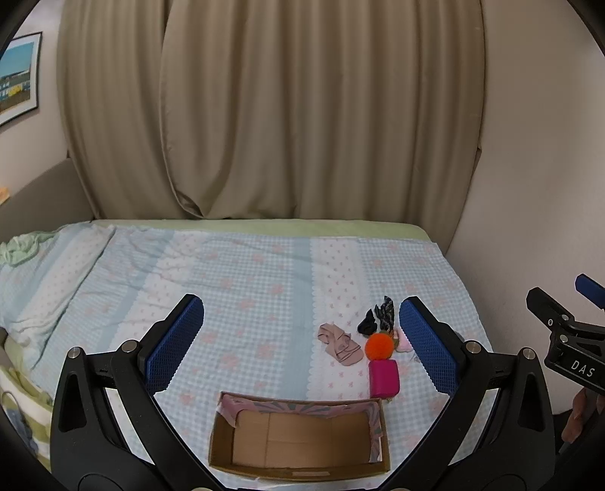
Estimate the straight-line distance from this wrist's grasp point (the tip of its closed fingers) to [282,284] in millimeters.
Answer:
640

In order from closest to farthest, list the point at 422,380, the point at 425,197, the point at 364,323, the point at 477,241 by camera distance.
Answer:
the point at 422,380
the point at 364,323
the point at 477,241
the point at 425,197

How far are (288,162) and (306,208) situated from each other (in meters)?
0.239

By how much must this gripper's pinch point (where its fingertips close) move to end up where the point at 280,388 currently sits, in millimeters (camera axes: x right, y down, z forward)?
(-54, 343, 336)

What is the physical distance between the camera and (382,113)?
0.876m

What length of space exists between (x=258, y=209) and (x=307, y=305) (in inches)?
22.56

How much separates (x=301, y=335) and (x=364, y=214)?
71.1 cm

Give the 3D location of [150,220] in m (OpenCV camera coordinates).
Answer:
(-0.806, -0.061, 1.046)

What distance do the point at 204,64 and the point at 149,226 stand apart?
0.836 metres

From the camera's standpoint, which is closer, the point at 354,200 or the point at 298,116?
the point at 298,116

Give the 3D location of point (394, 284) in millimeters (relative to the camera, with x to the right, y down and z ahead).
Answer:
(321, 184, 747)

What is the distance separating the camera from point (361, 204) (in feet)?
3.559

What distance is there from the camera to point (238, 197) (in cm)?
104.8

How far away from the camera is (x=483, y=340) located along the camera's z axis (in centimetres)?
50.6

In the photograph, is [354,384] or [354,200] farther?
[354,200]

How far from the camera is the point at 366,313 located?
2.072ft

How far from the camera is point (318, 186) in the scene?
105.6cm

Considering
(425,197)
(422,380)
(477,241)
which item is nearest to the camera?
(422,380)

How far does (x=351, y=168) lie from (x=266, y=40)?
70.2cm

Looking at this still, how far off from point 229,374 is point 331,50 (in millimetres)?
1190

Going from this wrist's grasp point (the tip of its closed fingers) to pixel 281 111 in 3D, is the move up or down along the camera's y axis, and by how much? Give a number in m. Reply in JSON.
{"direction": "up", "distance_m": 0.549}

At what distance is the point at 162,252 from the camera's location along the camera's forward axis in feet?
2.768

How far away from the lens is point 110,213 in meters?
1.102

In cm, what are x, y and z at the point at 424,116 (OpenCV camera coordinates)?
(54.5, -51.5, 84.5)

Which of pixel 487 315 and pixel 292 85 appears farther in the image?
pixel 292 85

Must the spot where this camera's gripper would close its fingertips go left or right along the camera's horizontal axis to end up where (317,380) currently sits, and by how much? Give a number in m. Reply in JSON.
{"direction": "right", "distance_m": 0.036}

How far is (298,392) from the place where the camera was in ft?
1.507
